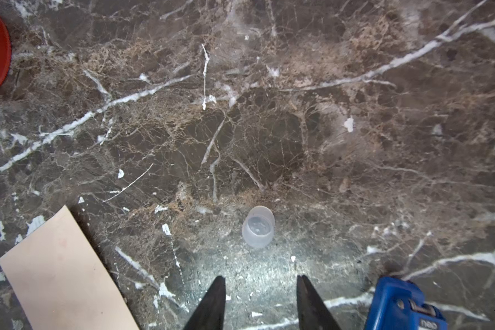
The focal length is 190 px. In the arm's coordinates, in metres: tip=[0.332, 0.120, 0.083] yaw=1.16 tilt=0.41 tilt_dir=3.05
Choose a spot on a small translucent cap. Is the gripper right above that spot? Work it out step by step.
Small translucent cap: at (259, 230)
Where the gripper would land: (267, 226)
Gap right in the image ≈ -0.006 m
Gap up in the image ≈ -0.003 m
Image right, in the arm's axes = (cos(yaw), sin(yaw)) = (cos(1.16), sin(1.16)) = (0.399, 0.917)
Image up, in the arm's axes = (-sin(yaw), cos(yaw)) = (-0.917, 0.399)
Move = gap right · image right + gap up · image up = -0.006 · (0.399, 0.917) + (-0.003) · (-0.917, 0.399) = (0.000, -0.007) m
New position = tip + move = (0.332, 0.120) + (0.000, -0.007) = (0.332, 0.113) m
Distance to move = √(0.000² + (-0.007)²) = 0.007 m
Lined up (within 0.02 m)? 0.007 < 0.02, so yes
